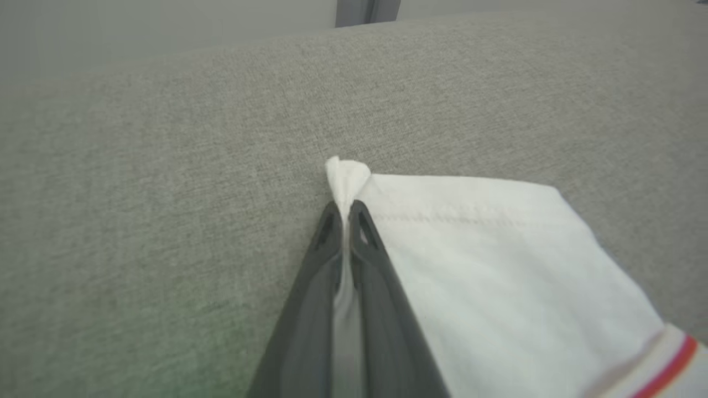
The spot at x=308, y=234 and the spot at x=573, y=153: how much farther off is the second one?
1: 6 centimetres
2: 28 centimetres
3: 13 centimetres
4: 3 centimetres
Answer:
4
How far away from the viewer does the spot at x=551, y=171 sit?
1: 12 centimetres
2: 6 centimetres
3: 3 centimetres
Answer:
1
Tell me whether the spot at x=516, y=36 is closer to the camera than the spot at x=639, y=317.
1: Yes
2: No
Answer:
2
